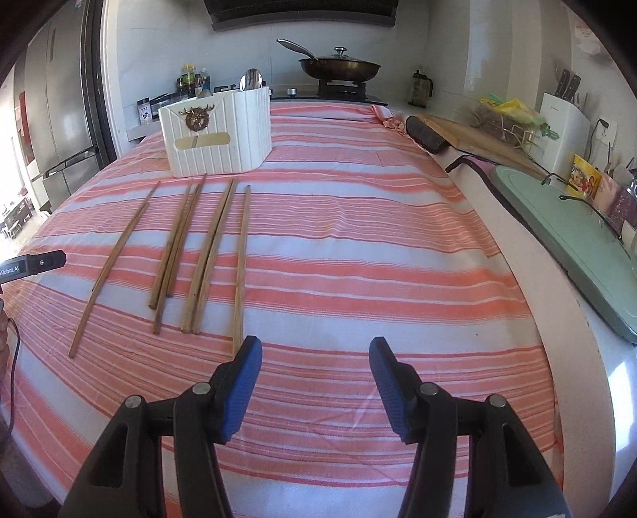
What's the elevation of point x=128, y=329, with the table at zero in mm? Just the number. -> 0
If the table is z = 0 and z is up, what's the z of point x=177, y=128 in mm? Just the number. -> 84
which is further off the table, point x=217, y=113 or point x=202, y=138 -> point x=217, y=113
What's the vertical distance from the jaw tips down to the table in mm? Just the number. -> 19
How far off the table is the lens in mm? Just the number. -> 139
